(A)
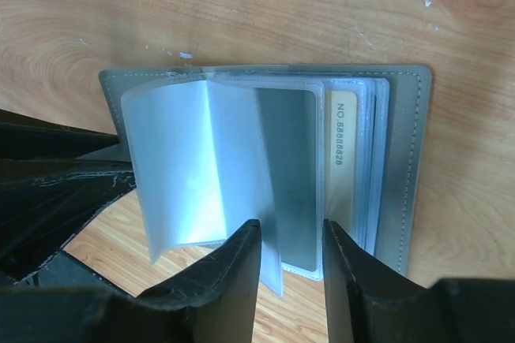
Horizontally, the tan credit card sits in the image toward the right.
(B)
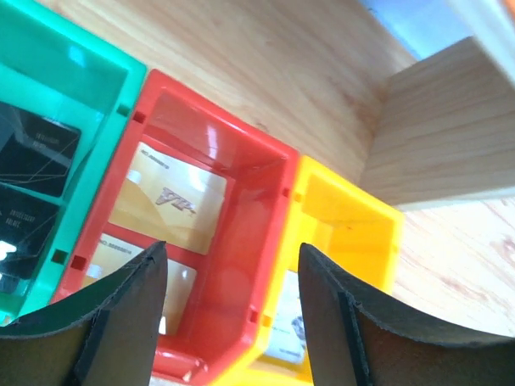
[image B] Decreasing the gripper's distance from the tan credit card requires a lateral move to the left.
